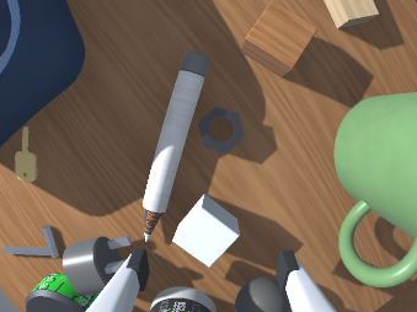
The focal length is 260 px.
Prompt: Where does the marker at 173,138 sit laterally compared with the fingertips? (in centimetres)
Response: 2.4 cm to the left

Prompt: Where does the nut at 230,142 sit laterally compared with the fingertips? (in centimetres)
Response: 1.1 cm to the right

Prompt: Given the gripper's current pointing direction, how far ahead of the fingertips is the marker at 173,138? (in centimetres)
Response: 3.1 cm

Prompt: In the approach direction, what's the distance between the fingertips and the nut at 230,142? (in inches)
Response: 1.3 in

